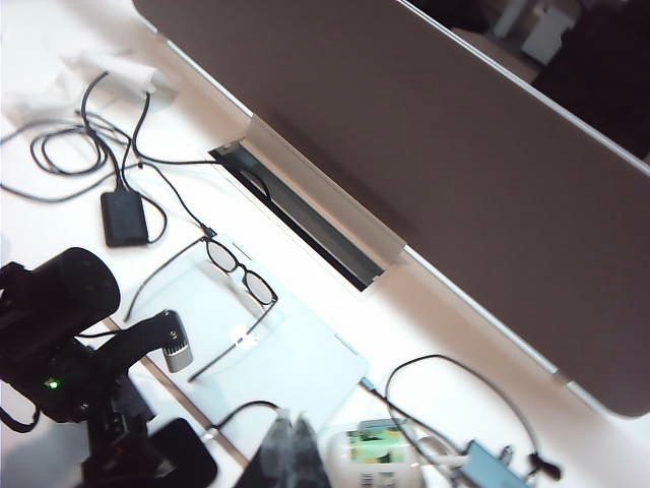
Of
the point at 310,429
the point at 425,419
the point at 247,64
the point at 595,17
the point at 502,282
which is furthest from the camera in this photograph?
the point at 595,17

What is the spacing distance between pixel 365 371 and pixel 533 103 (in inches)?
16.06

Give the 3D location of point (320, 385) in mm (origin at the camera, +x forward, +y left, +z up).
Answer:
(603, 14, -187)

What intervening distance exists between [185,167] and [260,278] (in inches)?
10.75

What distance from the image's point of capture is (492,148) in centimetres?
62.8

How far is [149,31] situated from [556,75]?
1507 millimetres

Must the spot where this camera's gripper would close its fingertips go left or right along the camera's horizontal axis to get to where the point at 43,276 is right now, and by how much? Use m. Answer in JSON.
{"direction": "left", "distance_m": 0.202}

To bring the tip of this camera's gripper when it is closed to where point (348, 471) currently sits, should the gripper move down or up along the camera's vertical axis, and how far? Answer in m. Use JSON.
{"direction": "down", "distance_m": 0.210}

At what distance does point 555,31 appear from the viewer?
334.4cm

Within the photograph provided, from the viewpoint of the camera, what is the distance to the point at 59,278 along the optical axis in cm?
33.7

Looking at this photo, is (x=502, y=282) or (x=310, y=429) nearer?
(x=310, y=429)

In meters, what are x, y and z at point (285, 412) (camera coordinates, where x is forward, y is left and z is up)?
(0.565, 0.055, -0.207)

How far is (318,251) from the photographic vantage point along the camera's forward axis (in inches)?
30.25

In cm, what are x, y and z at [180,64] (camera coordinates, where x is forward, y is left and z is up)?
(96.7, 31.4, 37.1)

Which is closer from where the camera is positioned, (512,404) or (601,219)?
(601,219)

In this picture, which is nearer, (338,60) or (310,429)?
(310,429)

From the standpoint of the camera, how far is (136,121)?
2.692 feet

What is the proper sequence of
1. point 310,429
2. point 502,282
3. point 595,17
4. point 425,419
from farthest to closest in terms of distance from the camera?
1. point 595,17
2. point 502,282
3. point 425,419
4. point 310,429

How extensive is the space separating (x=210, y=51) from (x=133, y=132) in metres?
0.235

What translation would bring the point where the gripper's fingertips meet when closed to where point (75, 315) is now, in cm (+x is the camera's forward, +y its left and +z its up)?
(24.7, 17.9, -1.7)

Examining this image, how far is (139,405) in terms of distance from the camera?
18.51 inches

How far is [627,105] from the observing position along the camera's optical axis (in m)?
1.667

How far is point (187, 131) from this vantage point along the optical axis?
0.849 meters

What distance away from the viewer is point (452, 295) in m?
0.801

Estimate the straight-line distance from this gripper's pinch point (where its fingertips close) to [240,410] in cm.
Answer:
49.6

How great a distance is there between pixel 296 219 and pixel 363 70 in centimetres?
26.4

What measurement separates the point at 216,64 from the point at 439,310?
2.065 feet
